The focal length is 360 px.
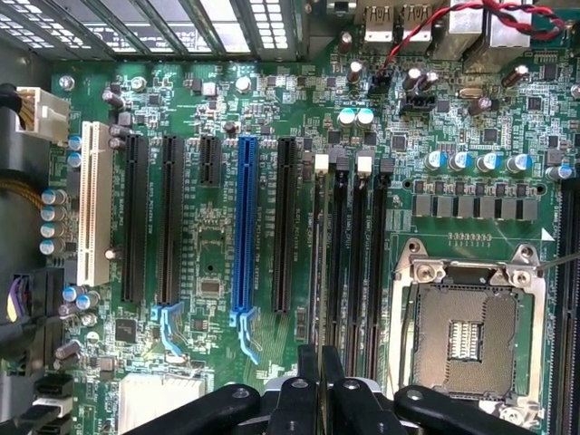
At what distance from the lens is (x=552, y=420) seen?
181mm

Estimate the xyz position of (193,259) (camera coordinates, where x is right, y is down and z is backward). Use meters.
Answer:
(-0.053, 0.021, -0.196)

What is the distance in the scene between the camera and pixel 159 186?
0.644 ft

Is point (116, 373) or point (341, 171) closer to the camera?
point (341, 171)

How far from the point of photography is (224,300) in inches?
7.66

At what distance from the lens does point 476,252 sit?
0.183 metres

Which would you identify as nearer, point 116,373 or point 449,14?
point 449,14

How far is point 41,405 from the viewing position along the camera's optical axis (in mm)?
192

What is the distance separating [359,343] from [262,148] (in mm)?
115

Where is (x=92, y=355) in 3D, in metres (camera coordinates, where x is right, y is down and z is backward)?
(-0.111, 0.076, -0.200)

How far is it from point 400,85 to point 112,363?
0.218m

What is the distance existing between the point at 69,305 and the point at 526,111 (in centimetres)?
26.2

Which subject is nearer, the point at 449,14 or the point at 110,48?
the point at 449,14

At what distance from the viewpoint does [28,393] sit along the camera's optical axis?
197 mm

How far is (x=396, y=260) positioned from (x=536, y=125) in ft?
0.324

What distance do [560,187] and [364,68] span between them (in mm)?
117

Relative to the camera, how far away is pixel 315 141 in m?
0.190

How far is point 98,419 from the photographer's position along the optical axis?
20.1 centimetres

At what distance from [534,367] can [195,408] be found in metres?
0.180

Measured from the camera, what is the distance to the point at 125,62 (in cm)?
19.6

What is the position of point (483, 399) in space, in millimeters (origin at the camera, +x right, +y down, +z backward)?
(100, 92, -182)
